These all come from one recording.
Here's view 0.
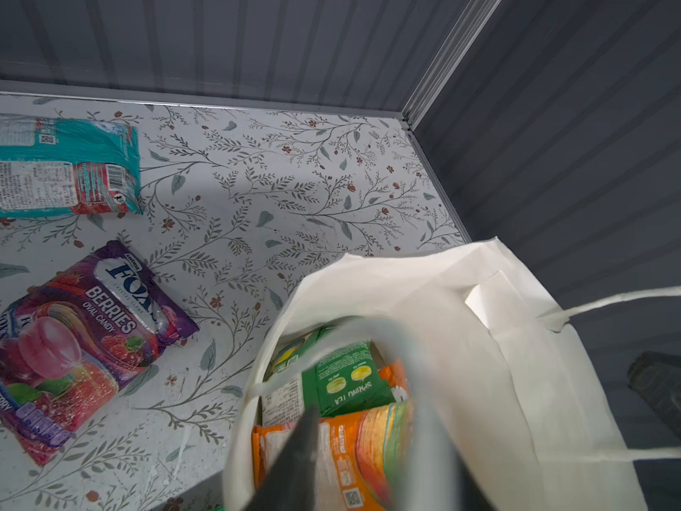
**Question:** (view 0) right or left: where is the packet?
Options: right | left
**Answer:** left

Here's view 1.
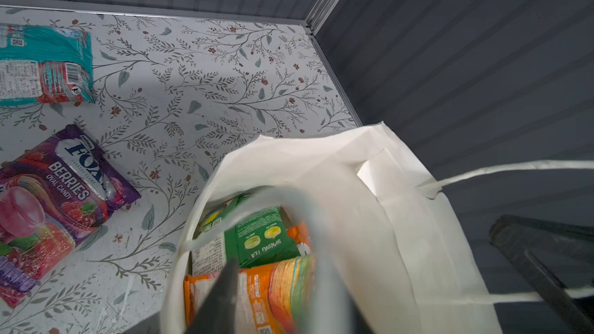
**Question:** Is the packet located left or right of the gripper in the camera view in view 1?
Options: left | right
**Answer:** left

